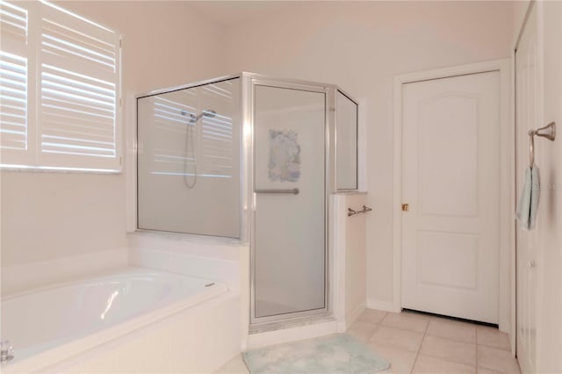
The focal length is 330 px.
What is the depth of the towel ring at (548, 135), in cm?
125.5
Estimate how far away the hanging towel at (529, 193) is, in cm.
128.4
